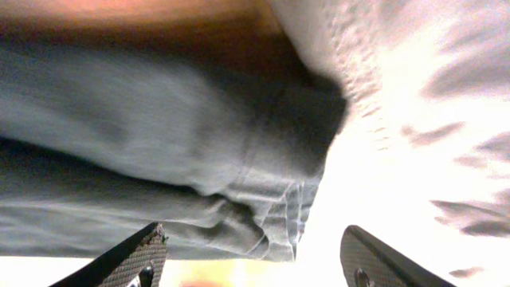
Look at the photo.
### is it lined up with the fabric at column 413, row 54 within 0.05 metres or not
Nope

### In the gripper's camera frame: up or down to point at the grey garment at column 167, row 120?
up

### How far do the fingertips need to slide left or right to match up with the grey garment at column 167, row 120, in m?
0.032 to the left

### At what distance from the camera does the grey garment at column 167, row 120 appear, in m?
0.097

### Project the fingertip-to-fabric at column 413, row 54 vector onto the approach axis: how long is it, in m?
0.011

